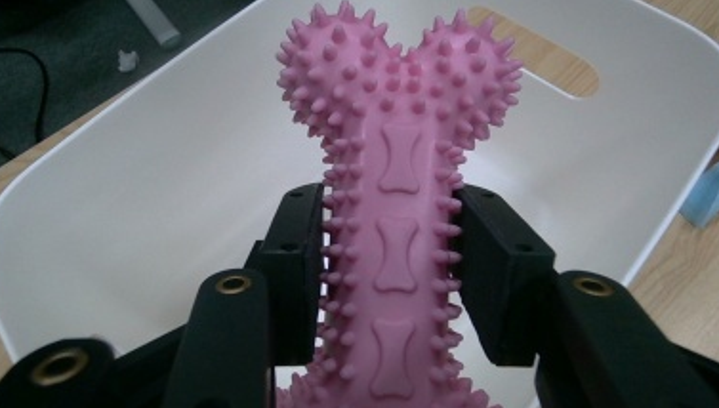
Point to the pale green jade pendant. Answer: I don't see a pale green jade pendant.
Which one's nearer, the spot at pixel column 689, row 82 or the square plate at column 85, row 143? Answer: This photo doesn't show any square plate.
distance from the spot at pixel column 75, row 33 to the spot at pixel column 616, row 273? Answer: 1690 mm
